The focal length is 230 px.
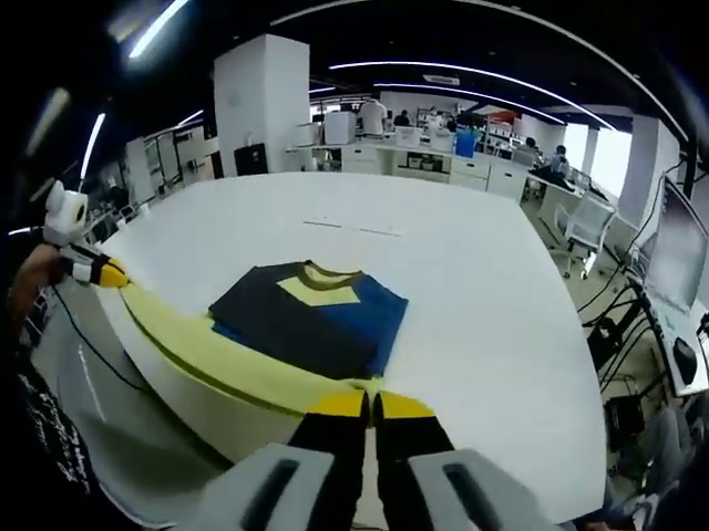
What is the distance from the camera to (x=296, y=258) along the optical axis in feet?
1.65

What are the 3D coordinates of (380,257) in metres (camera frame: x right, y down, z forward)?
(0.031, -0.056, 0.507)

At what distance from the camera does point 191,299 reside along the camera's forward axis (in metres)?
0.39

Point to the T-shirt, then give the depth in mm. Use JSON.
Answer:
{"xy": [306, 321], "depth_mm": 354}

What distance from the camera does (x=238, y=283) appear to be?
42.3cm

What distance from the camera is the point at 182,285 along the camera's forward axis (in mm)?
428

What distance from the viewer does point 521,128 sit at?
13.295ft

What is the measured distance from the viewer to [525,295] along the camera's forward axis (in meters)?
0.41

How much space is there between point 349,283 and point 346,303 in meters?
0.05

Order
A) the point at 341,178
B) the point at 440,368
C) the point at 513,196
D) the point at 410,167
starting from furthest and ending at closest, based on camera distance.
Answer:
the point at 410,167 → the point at 513,196 → the point at 341,178 → the point at 440,368

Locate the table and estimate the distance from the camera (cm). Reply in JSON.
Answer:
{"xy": [475, 288], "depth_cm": 42.6}

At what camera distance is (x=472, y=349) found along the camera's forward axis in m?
0.32

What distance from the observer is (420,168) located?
14.190ft

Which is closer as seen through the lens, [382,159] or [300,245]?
[300,245]

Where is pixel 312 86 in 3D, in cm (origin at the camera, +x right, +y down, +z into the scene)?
(-155.7, -573.1, 487.3)

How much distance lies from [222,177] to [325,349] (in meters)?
3.54

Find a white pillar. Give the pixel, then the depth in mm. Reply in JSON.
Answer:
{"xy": [260, 105], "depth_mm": 1930}

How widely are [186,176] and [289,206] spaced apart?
6004mm

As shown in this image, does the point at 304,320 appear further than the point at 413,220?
No

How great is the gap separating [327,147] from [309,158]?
2.405ft
